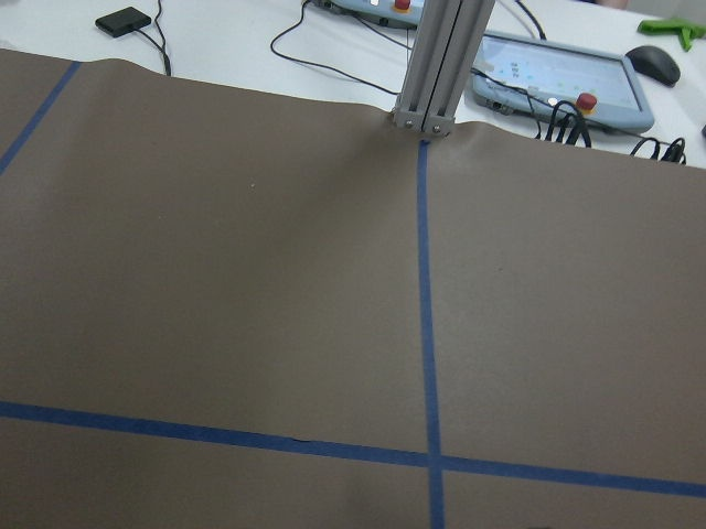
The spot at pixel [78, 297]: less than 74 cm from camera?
yes
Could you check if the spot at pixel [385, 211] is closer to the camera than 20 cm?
no
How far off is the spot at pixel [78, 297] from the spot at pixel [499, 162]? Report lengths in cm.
44.2 cm
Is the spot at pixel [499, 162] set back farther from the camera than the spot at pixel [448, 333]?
yes
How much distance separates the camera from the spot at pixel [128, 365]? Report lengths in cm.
37.6 cm
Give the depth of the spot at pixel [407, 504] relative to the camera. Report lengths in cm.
34.5 cm
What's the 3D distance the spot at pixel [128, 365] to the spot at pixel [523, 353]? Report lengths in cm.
31.3 cm
